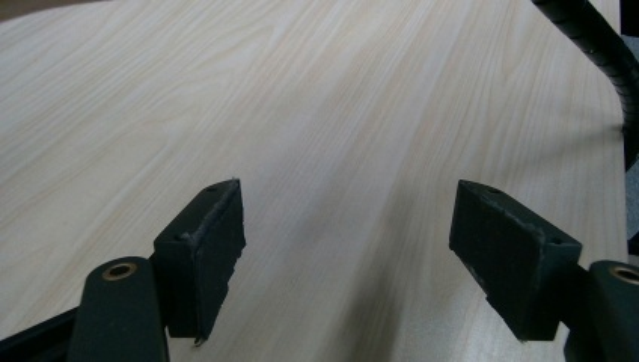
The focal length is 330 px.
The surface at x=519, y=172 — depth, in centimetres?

It's 16.9cm away.

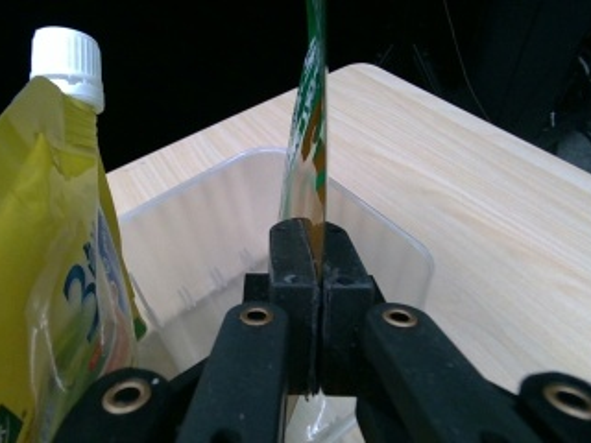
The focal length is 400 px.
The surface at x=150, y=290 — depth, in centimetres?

It's 24.9cm away.

